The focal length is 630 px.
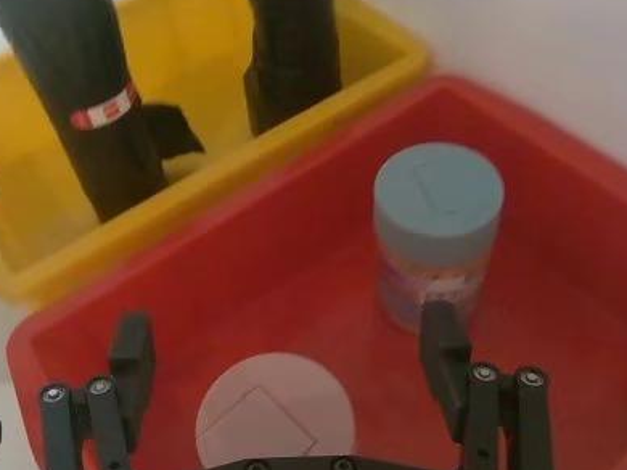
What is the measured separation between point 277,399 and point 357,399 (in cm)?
9.0

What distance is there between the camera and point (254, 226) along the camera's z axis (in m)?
0.282

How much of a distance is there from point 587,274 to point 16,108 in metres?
0.327

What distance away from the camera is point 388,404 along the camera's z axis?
27.7 centimetres

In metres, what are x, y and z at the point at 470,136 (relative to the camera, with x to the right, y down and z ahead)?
(0.074, -0.048, 0.307)

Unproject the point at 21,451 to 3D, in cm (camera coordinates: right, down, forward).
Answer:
(-13.3, 9.8, 28.0)

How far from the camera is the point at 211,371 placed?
295mm

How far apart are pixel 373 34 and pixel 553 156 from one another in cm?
12.3

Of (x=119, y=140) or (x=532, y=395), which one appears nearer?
(x=532, y=395)

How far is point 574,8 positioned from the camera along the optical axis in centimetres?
25.2

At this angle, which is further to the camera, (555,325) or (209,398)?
(555,325)

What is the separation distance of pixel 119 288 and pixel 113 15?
0.117 metres

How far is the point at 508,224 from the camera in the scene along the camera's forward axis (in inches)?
12.53

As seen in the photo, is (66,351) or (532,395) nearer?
(532,395)

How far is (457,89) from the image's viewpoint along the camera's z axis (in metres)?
0.305

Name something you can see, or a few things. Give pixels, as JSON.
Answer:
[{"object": "red bin", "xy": [286, 345]}]

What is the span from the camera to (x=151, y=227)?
0.902ft

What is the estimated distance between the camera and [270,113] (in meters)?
0.349
